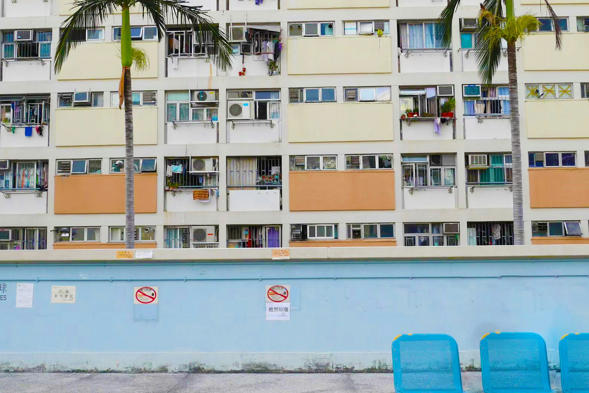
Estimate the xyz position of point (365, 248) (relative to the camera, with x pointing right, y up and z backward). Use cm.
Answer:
(134, -98, -1239)

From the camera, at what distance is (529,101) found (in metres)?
24.6

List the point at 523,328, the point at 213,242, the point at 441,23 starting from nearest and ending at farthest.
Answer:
the point at 523,328, the point at 441,23, the point at 213,242

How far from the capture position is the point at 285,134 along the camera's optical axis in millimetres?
24549

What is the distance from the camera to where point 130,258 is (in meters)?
12.5

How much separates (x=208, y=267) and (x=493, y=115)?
1573 centimetres

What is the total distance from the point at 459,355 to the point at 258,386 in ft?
11.1

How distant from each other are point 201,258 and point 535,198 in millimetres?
15804

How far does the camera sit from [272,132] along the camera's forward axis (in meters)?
24.7

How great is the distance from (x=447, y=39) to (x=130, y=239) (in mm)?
9822

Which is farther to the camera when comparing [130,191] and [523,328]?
[130,191]

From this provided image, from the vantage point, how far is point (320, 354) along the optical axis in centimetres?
1234

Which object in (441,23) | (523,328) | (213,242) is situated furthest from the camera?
(213,242)

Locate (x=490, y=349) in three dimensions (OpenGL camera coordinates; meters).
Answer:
(2.11, -1.65, -7.09)

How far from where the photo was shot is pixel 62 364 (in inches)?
486

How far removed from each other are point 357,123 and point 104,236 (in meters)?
10.4

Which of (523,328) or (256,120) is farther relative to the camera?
(256,120)

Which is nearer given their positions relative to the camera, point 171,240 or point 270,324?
point 270,324

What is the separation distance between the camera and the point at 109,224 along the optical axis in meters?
24.1

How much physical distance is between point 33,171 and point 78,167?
1918 millimetres

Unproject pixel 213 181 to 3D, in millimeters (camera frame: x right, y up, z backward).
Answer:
(-3070, 580, -24466)

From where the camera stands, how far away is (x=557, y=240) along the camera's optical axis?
78.3 ft

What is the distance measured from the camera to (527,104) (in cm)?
2463
